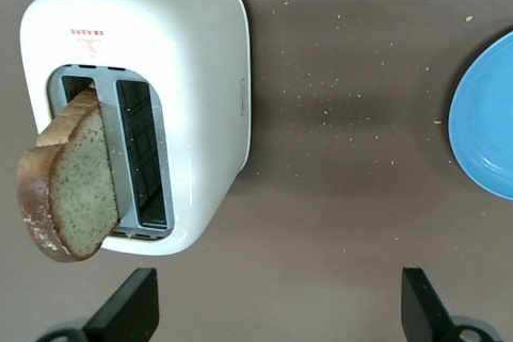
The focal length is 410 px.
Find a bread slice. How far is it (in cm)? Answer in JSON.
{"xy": [65, 185], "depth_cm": 26.5}
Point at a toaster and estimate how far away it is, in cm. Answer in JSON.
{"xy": [156, 35], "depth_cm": 27.2}
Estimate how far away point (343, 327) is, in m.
0.581
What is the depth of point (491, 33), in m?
0.396
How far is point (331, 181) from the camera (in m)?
0.485
